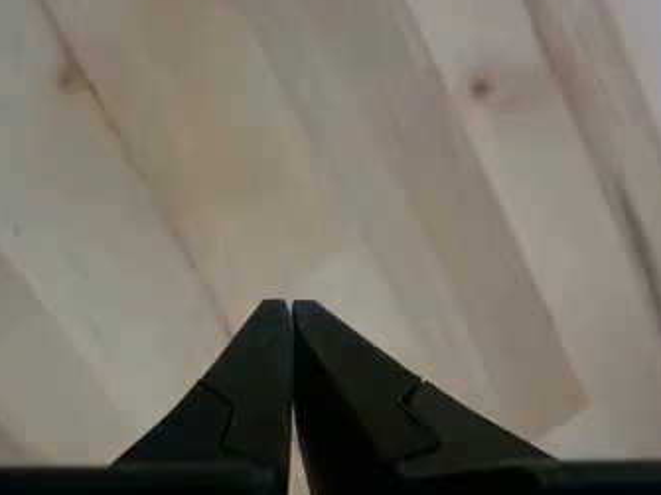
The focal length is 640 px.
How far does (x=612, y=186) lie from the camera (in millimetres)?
226

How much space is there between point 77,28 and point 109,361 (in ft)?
0.32

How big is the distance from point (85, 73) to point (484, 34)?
11.7cm

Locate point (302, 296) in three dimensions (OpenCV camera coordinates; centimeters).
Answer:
(-0.9, 1.5, 20.1)

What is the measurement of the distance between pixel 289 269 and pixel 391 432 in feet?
0.43

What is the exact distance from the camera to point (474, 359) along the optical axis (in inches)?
8.95

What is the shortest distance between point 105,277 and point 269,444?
13.1 cm

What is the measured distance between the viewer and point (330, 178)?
0.19 meters

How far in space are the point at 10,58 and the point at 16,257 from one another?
0.05m

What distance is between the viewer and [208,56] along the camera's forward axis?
0.565 ft

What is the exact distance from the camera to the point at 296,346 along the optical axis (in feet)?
0.30

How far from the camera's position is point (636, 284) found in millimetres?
240

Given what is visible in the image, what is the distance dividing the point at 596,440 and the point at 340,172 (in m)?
0.15

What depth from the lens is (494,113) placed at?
0.20 meters

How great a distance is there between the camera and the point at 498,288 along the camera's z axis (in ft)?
0.73

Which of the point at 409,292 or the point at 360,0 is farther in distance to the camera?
the point at 409,292

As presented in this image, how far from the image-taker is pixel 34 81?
15.9cm

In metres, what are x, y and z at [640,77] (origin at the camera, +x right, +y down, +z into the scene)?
(0.098, -0.055, 0.218)

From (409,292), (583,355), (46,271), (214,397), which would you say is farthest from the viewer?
(583,355)

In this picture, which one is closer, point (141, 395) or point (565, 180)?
point (141, 395)

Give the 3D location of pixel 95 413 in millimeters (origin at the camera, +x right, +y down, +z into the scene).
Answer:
(-72, 51, 189)

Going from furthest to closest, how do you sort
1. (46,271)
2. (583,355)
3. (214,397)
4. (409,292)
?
(583,355), (409,292), (46,271), (214,397)

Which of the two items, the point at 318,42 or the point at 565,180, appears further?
the point at 565,180
